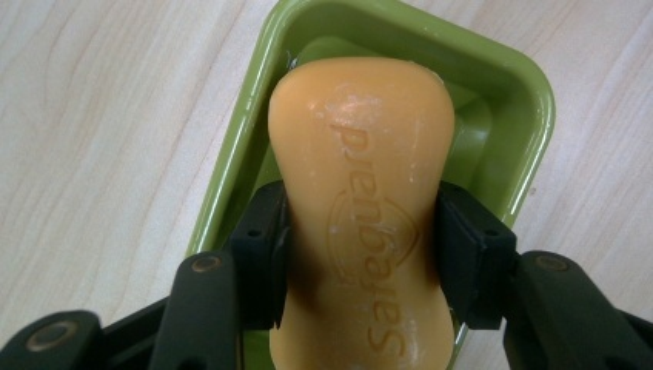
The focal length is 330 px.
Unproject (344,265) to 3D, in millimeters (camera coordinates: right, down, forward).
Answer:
(5, 19, 79)

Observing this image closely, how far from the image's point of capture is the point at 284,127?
0.080 m

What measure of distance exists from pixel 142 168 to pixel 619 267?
0.677 feet

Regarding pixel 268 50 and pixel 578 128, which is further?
pixel 578 128

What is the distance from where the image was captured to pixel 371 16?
0.098 meters

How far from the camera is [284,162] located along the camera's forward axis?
0.272 feet

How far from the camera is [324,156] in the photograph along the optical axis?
0.250 feet

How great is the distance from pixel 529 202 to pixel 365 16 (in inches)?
4.05

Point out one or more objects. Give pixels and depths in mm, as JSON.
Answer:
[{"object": "orange soap", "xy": [362, 208], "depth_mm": 77}]

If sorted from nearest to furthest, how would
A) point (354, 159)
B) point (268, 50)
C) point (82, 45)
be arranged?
point (354, 159), point (268, 50), point (82, 45)

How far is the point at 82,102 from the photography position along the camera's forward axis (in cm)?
12.6

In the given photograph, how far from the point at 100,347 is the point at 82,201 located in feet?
0.316

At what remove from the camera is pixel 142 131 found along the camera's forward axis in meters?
0.129

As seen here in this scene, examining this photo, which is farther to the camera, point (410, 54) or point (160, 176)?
point (160, 176)

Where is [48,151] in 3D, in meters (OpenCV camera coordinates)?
(-0.107, -0.013, 0.128)

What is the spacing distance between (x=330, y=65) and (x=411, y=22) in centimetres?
3.5

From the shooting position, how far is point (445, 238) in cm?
8.3

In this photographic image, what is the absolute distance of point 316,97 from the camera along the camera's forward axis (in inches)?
2.97
